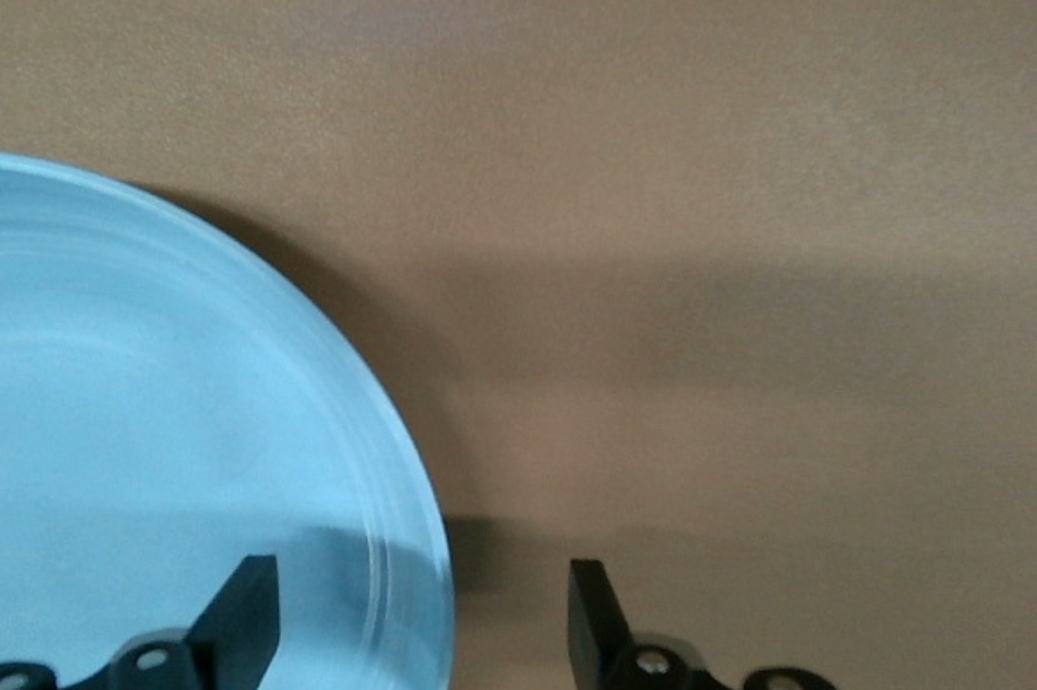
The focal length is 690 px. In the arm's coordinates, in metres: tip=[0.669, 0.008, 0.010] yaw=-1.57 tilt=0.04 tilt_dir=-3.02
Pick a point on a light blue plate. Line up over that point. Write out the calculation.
Light blue plate: at (134, 446)
Where the gripper would land: (428, 589)
Offset right in the image ≈ -0.070 m
Offset up in the image ≈ 0.035 m
Image right, in the arm's axes = (cos(yaw), sin(yaw)) = (cos(-1.57), sin(-1.57)) = (0.001, -1.000)
Image up, in the arm's axes = (-sin(yaw), cos(yaw)) = (1.000, 0.001)
Move = offset right × image right + offset up × image up = -0.070 × (0.001, -1.000) + 0.035 × (1.000, 0.001) = (0.035, 0.070) m
Target = tip + move = (0.669, 0.008) + (0.035, 0.070) = (0.704, 0.078) m
Distance to move = √(0.035² + 0.070²) = 0.078 m
Lined up before moving (within 0.02 m)? 0.078 ≥ 0.02, so no
